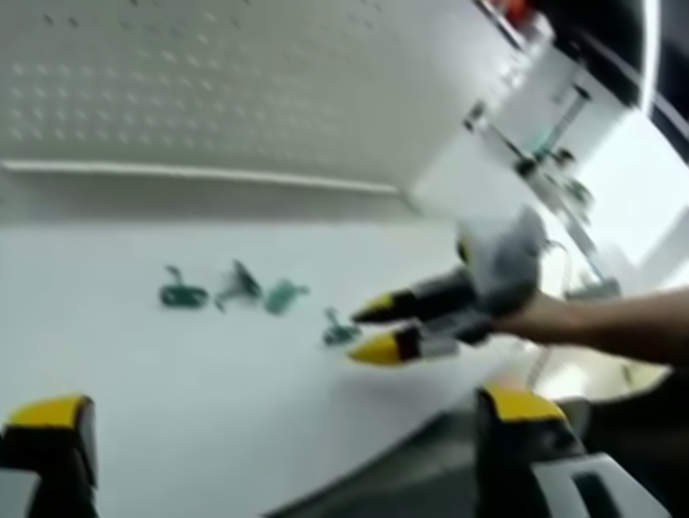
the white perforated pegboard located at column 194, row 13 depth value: 9.5 inches
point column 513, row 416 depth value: 3.5 inches
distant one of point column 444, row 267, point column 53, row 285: point column 444, row 267
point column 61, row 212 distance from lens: 10.3 inches
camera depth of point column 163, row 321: 10.7 inches
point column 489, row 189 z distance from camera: 45.8 inches
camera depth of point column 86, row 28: 7.6 inches
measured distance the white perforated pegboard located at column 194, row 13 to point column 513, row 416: 14.3 inches
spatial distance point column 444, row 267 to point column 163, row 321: 18.6 inches
